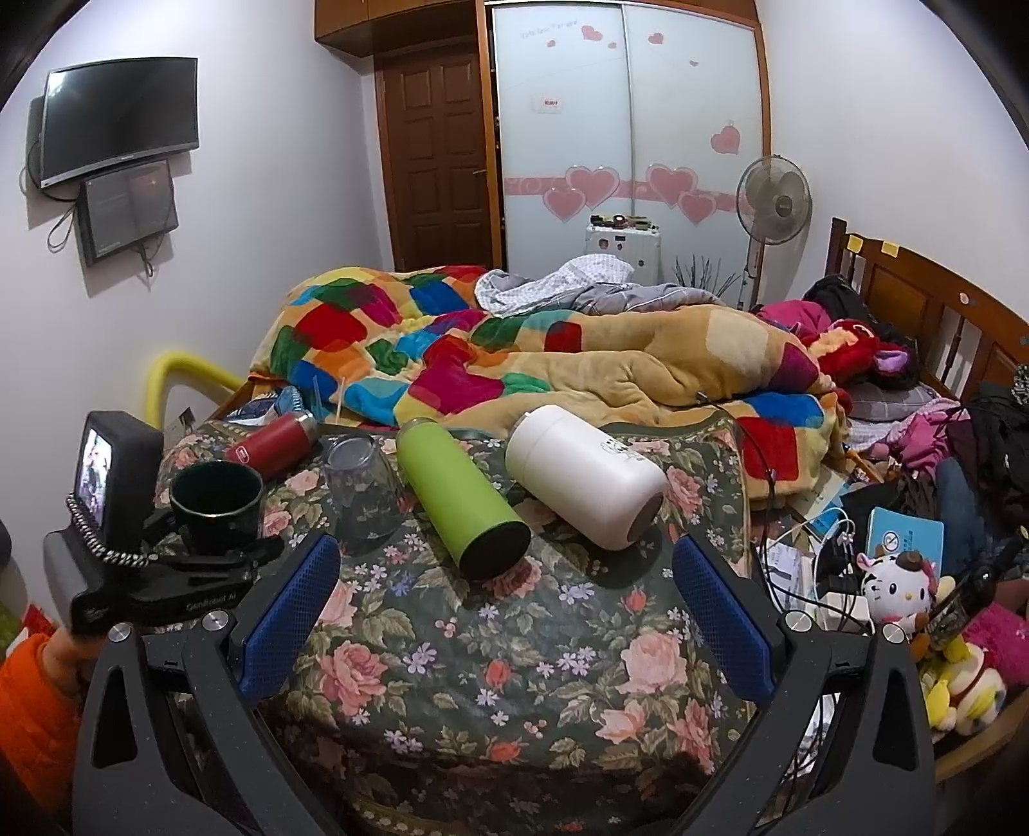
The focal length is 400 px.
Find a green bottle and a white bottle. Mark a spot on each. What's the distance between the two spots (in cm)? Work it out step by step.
Green bottle: at (462, 495), depth ≈ 31.4 cm
White bottle: at (586, 476), depth ≈ 30.1 cm
Difference across the image ≈ 9.8 cm
Depth difference = 31.4 - 30.1 = 1.3 cm
Total distance = √(difference across the image² + depth difference²) = √(9.8² + 1.3²) = 9.9 cm
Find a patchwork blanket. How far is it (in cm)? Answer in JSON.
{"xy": [514, 360], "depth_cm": 77.6}
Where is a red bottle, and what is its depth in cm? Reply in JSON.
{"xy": [274, 443], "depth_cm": 41.5}
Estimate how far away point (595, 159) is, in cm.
167.3
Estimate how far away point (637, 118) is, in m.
1.486
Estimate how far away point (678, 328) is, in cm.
65.0
